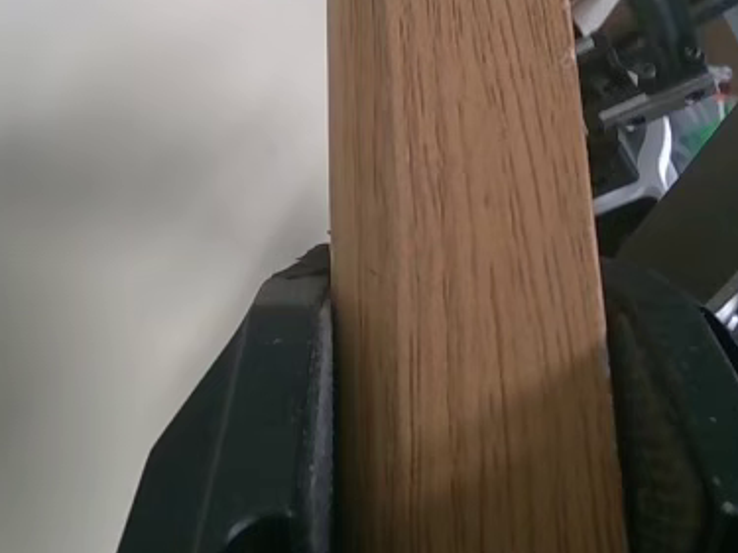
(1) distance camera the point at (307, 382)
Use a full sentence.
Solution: By my estimate, the point at (307, 382) is 0.068 metres from the camera.
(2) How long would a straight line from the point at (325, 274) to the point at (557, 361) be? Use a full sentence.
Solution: The vector from the point at (325, 274) to the point at (557, 361) has a length of 0.030 metres.
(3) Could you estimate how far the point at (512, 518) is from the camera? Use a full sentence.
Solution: The point at (512, 518) appears at a camera distance of 0.069 metres.
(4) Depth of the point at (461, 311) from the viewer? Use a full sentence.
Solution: In camera coordinates, the point at (461, 311) has a depth of 0.073 metres.
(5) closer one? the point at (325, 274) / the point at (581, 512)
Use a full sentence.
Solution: Measured from the camera, the closer of the point at (325, 274) and the point at (581, 512) is the point at (581, 512).
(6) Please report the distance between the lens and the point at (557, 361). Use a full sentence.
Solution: The depth of the point at (557, 361) is 0.073 metres.
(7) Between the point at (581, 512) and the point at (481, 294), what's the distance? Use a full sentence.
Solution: Measured in 3D, the distance from the point at (581, 512) to the point at (481, 294) is 0.021 metres.
